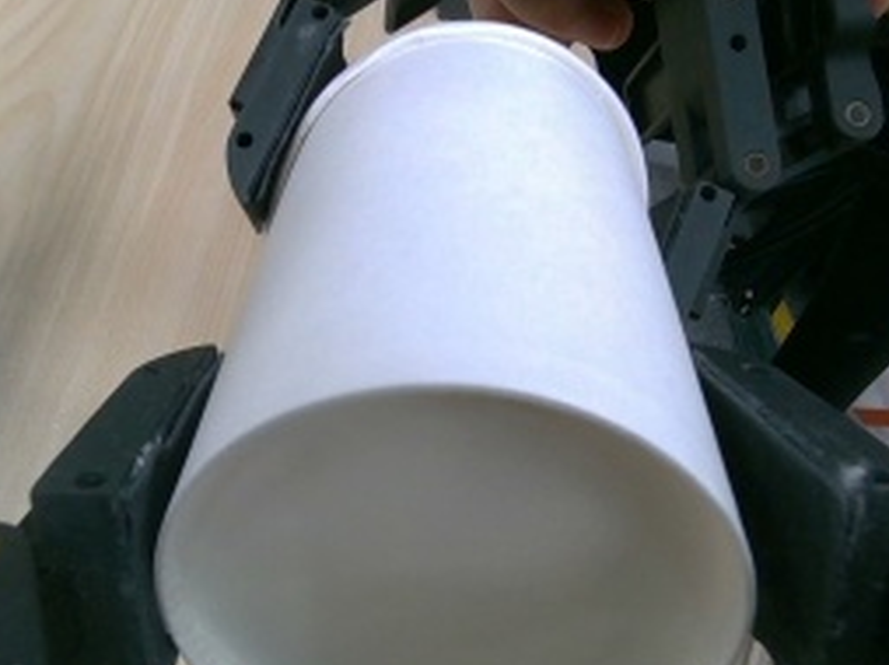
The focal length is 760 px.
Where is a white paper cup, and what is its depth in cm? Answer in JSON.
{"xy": [453, 561], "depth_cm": 7.1}
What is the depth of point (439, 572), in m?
0.072
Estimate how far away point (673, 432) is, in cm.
6.5
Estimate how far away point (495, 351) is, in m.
0.063
